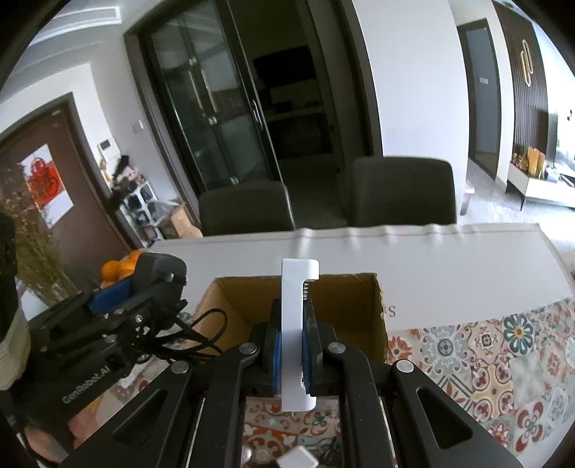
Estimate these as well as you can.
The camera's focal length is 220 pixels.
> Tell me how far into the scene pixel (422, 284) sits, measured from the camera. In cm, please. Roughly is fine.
~39 centimetres.
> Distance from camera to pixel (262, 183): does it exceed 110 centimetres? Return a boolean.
False
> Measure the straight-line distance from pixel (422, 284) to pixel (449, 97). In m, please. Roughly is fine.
~1.22 metres.
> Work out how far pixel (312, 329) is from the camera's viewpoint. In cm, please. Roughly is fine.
~9 centimetres.
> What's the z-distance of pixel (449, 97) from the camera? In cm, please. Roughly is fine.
~81 centimetres.
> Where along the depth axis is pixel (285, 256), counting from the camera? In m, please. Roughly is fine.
~0.57 metres.
